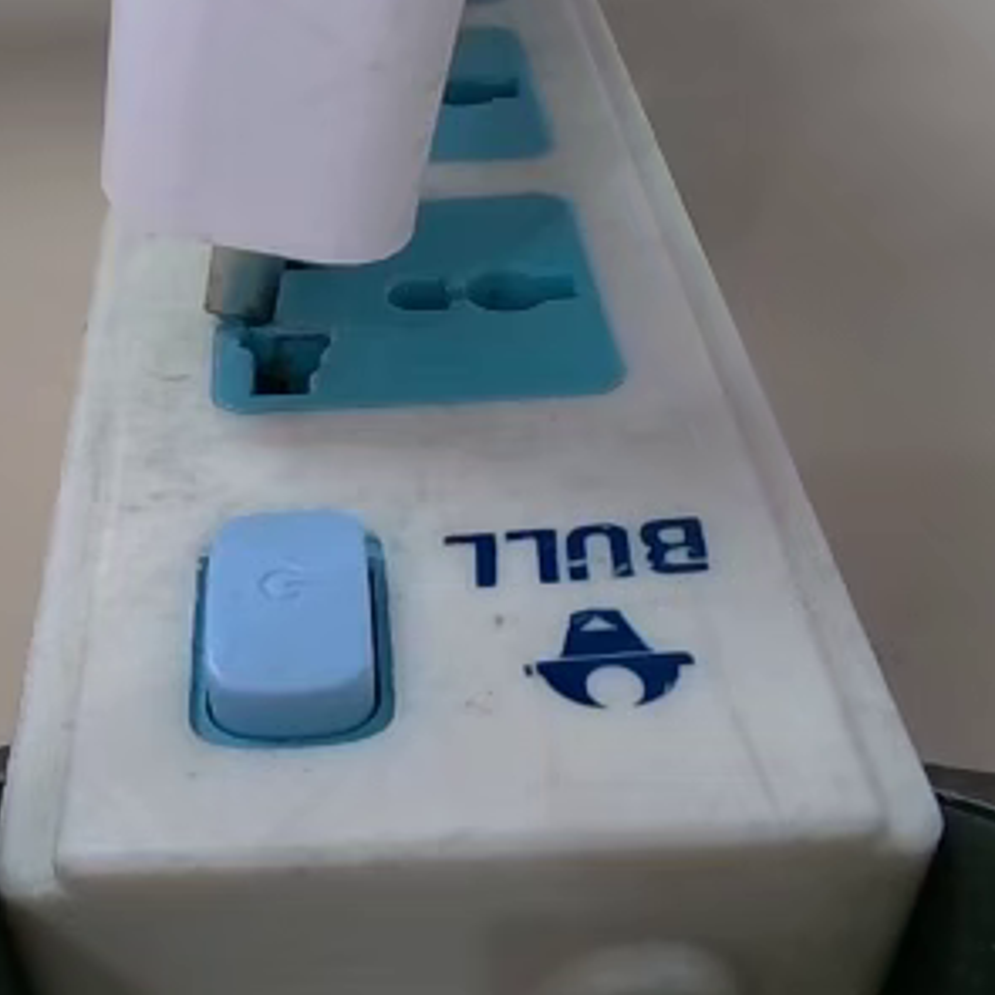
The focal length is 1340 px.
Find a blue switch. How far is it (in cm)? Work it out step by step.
Position in the image: (285, 588)
Opposite edges: (200, 625), (372, 625)
Apparent span = 372 - 200 = 172 px
Real span ~ 1.1 cm
Distance = focal length * real span / apparent span = 1340 * 1.1 / 172 = 8.6 cm
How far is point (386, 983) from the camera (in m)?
0.080
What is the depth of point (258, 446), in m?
0.099
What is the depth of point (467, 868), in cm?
7.5
